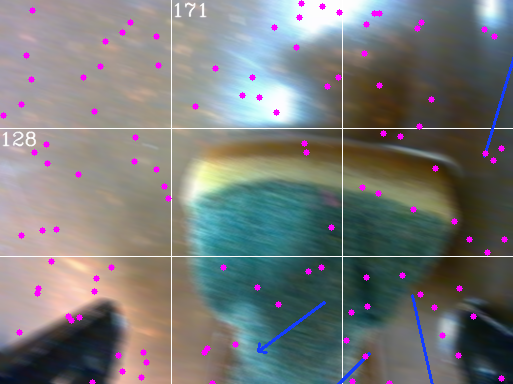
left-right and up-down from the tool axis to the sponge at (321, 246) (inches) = 0.3 to the right, 1.1 up
